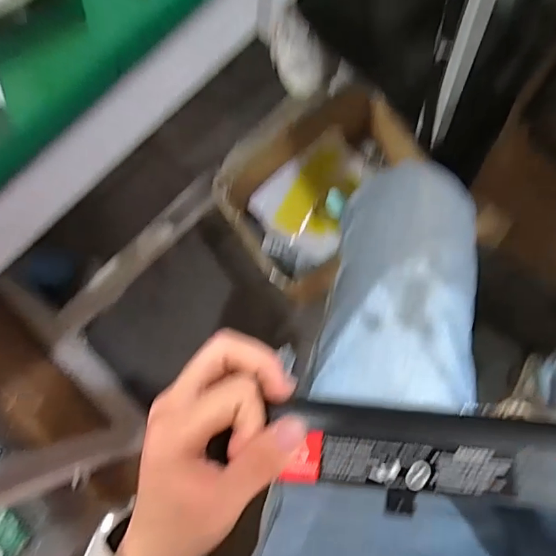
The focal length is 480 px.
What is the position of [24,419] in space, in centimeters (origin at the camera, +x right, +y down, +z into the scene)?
(-39.2, 22.6, 82.1)

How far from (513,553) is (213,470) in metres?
0.251

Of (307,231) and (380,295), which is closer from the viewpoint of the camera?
(380,295)

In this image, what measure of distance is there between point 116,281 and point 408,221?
0.747 metres

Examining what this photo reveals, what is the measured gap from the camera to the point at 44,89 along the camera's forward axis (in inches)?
8.43

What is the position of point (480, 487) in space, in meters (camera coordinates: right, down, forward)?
(0.100, 0.103, 0.220)

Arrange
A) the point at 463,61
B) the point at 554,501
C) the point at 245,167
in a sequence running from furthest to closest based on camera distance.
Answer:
the point at 245,167
the point at 463,61
the point at 554,501

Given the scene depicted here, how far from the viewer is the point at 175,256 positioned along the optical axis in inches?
40.65

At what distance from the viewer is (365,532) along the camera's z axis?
33.9cm

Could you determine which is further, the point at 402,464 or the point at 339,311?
the point at 339,311

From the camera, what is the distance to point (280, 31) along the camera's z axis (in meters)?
0.899

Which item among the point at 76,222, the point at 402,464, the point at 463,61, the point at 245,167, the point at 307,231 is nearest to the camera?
the point at 402,464

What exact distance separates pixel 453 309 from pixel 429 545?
179 mm

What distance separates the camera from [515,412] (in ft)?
1.362

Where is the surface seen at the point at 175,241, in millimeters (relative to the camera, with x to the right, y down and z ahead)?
(-199, -72, 1005)

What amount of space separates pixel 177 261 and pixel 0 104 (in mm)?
834

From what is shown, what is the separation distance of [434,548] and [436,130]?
62.7 centimetres

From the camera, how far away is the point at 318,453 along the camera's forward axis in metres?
0.242

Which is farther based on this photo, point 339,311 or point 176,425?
point 339,311

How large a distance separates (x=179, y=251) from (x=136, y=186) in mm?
280

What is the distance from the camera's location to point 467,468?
224 mm

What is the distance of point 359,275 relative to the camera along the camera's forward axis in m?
0.396

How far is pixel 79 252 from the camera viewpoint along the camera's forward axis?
3.877ft
